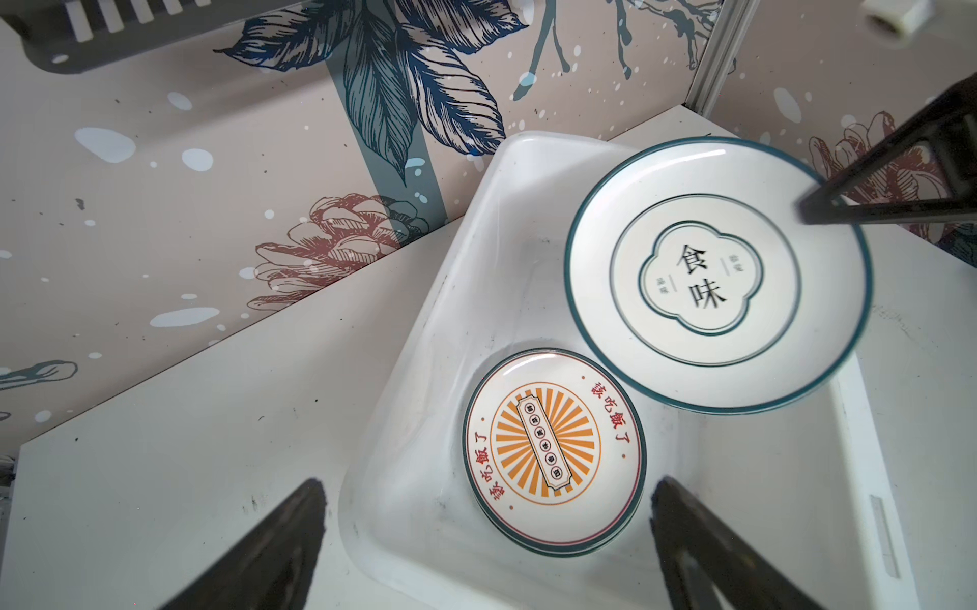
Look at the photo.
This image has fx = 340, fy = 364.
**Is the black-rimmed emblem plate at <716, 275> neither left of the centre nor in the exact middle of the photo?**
Yes

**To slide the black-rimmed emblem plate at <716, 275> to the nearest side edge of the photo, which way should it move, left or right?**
Right

